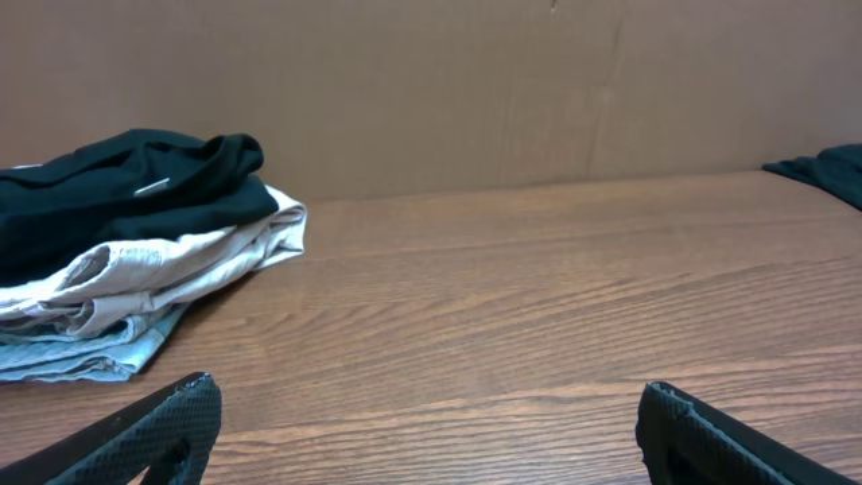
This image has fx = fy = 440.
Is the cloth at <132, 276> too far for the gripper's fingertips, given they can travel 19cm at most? Yes
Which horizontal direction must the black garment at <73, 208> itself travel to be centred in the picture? Right
